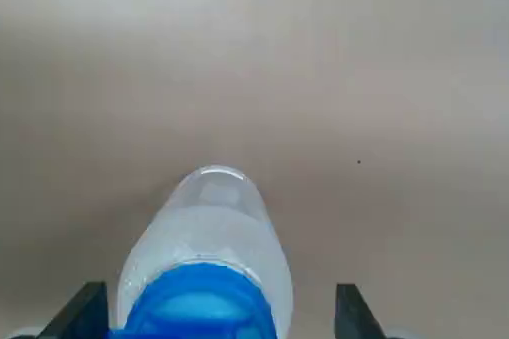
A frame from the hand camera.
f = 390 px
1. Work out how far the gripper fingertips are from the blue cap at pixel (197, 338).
35 mm.
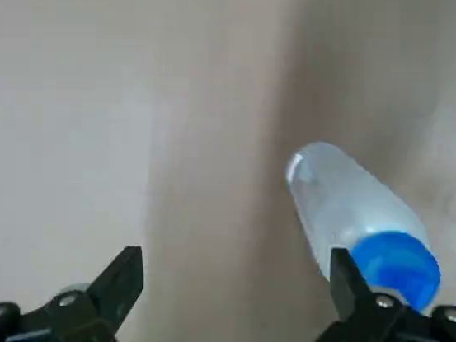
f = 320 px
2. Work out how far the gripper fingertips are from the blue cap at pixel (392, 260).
102 mm.
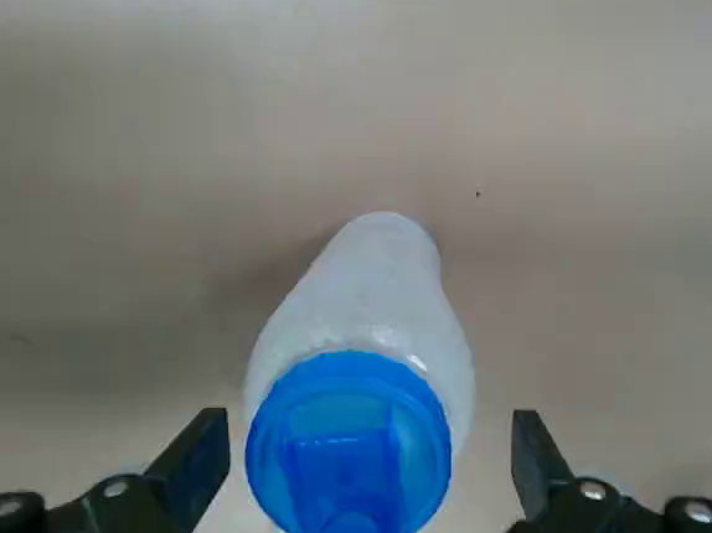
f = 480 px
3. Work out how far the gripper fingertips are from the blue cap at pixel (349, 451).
32 mm.
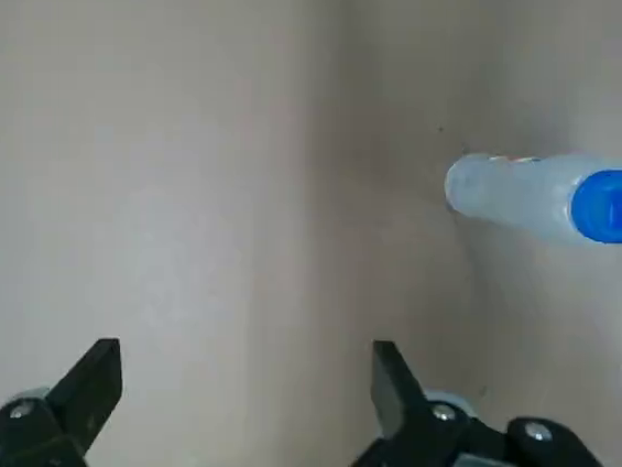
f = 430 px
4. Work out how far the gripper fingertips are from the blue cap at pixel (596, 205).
339 mm.
